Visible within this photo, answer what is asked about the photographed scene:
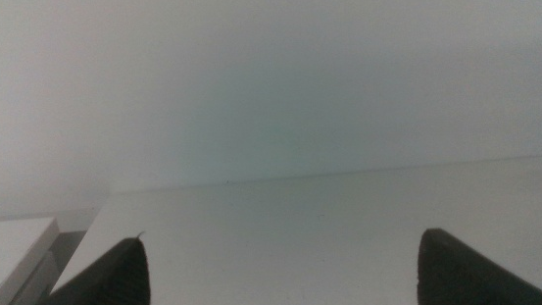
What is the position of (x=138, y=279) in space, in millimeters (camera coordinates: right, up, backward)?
(-33, -32, -110)

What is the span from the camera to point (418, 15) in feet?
1.91

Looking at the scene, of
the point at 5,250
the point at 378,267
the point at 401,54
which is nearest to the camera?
the point at 378,267

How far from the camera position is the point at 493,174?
619 mm

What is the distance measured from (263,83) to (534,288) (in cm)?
53.8

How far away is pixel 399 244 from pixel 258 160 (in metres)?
0.25

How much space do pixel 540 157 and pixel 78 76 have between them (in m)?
0.66

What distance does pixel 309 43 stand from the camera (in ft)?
1.93

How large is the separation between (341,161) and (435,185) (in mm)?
135

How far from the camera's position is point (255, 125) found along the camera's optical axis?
0.63 m

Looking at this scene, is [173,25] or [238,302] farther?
[173,25]

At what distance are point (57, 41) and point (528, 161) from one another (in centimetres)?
67.0

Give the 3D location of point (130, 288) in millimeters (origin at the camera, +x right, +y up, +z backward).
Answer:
(-33, -32, -105)

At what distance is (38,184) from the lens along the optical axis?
2.123 ft

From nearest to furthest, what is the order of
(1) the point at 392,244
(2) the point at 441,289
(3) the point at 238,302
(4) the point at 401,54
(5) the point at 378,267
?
(2) the point at 441,289, (3) the point at 238,302, (5) the point at 378,267, (1) the point at 392,244, (4) the point at 401,54

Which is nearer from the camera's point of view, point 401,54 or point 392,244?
point 392,244

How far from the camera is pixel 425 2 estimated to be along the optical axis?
22.67 inches

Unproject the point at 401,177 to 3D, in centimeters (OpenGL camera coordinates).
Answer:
(18.7, -3.7, -63.4)

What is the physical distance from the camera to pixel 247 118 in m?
0.62

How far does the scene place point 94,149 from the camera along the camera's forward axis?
0.63 meters

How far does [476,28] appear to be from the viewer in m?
0.59

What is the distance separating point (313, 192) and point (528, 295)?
534 mm
